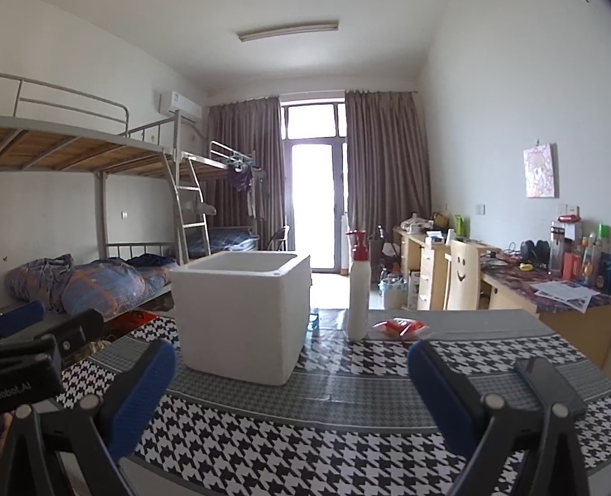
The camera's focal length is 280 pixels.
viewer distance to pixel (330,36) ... 264cm
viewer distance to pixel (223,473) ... 19cm
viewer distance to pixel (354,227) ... 389cm
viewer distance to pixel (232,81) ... 376cm
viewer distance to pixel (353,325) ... 48cm
